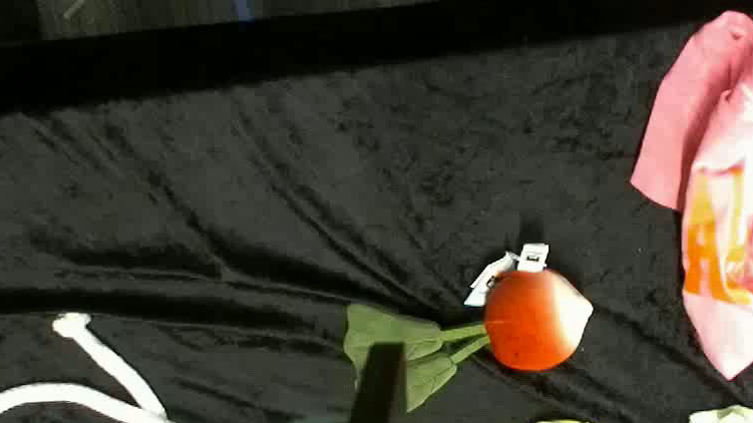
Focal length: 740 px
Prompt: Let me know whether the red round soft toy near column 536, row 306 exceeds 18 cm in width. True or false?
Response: false

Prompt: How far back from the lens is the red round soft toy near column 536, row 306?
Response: roughly 55.3 cm

